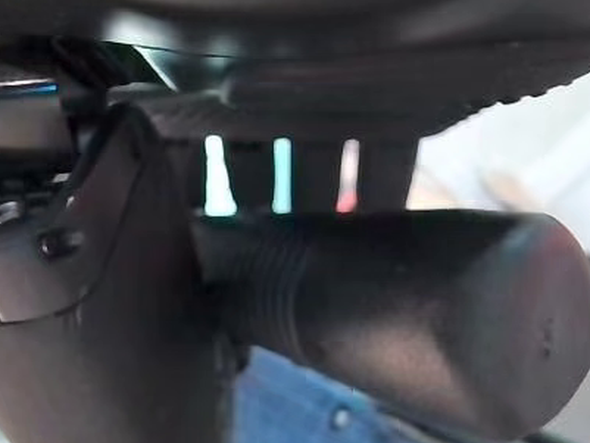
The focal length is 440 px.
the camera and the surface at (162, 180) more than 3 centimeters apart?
Yes.
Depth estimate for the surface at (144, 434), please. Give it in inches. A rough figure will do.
3 inches.
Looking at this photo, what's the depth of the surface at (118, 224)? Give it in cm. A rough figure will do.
6 centimeters.
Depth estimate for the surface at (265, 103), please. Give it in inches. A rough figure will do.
3 inches.
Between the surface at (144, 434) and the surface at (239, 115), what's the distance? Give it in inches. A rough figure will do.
2 inches.
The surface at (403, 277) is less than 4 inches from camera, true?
Yes.
